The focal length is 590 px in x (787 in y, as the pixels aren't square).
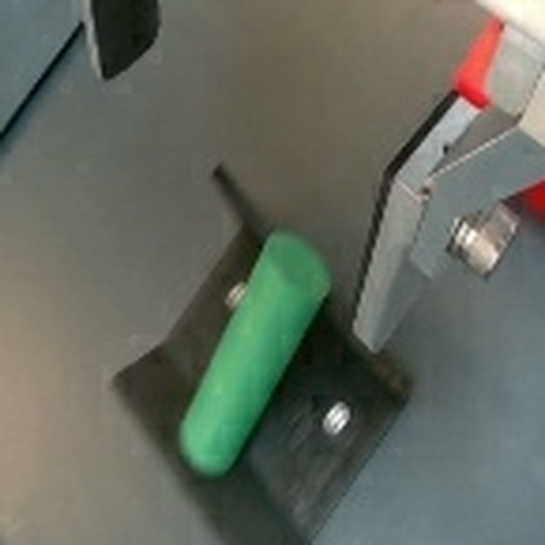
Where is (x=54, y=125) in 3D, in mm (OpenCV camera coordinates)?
(-152, -77, 395)

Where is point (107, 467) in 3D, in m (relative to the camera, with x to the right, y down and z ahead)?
(-0.100, 0.089, 0.346)

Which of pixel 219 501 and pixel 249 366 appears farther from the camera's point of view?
pixel 219 501

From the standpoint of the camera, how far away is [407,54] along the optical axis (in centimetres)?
35.9

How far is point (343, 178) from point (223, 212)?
7.4cm

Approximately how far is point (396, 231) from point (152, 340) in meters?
0.26

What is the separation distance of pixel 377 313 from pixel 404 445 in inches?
8.07

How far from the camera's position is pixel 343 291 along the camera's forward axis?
0.34 m

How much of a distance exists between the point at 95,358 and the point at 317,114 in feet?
0.59

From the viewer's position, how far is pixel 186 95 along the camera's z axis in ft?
1.25

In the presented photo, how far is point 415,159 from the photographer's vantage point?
0.12 meters

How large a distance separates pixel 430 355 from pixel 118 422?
0.602 feet

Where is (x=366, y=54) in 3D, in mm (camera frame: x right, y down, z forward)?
(56, -99, 364)

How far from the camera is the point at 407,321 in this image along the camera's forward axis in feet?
1.09

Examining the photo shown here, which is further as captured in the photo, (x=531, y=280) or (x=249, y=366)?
(x=531, y=280)

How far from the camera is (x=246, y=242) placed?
349 millimetres

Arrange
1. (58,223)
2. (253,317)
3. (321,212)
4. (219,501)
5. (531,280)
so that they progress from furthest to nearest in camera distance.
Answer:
(58,223) > (321,212) > (531,280) > (219,501) > (253,317)

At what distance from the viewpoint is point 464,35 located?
1.165 feet

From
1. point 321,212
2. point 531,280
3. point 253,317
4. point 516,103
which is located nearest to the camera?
point 516,103

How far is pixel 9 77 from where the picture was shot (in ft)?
1.27

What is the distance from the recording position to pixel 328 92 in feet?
1.20

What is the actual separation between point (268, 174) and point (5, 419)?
20.6 cm
